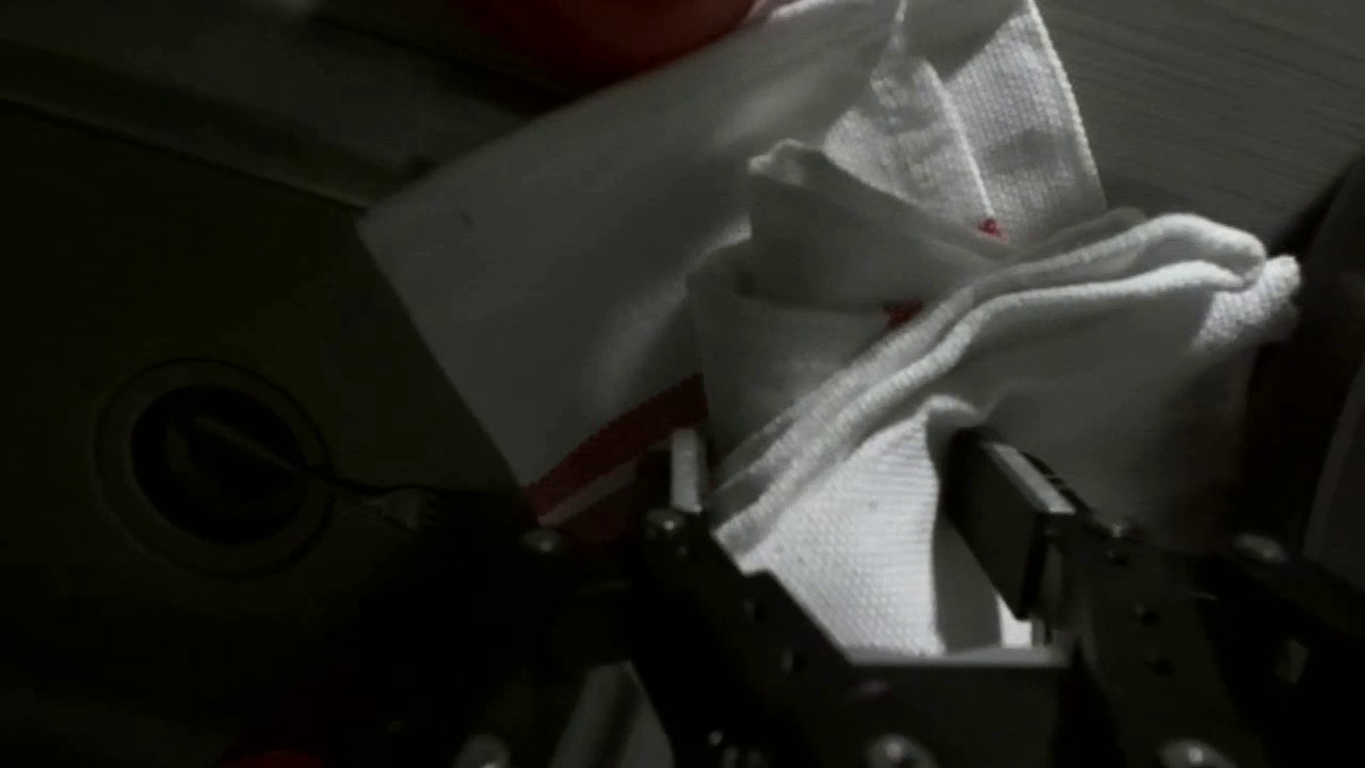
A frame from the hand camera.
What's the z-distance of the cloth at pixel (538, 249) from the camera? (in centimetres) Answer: 16.5 cm
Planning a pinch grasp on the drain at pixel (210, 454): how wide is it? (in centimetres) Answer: 11.4 cm
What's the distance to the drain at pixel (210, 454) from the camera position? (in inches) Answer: 15.4 in
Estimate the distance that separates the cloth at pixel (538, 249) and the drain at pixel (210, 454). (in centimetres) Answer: 31.1 cm
